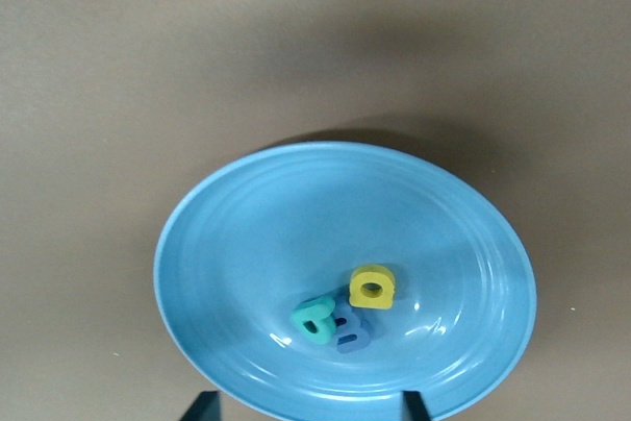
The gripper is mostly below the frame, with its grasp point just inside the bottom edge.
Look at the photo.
To aim the TCP right at the round blue plate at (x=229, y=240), is that up or down in the image? Tell me briefly. Up.
For this image, determine the depth of the round blue plate. Tell me briefly. 0.213 meters or so.
Operator question: is the round blue plate on the right of the gripper? nope
